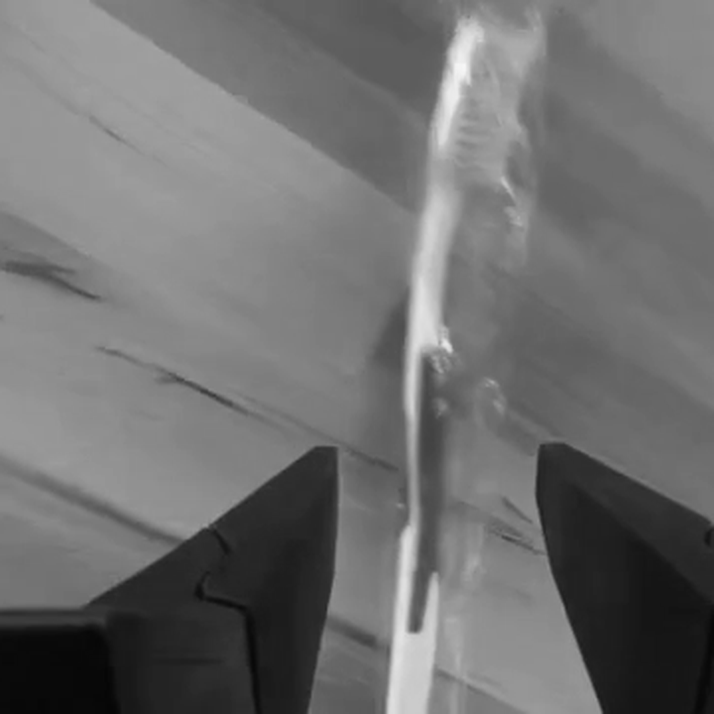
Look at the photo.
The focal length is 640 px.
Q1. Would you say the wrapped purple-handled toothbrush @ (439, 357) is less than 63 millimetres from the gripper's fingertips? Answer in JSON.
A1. {"answer": true}

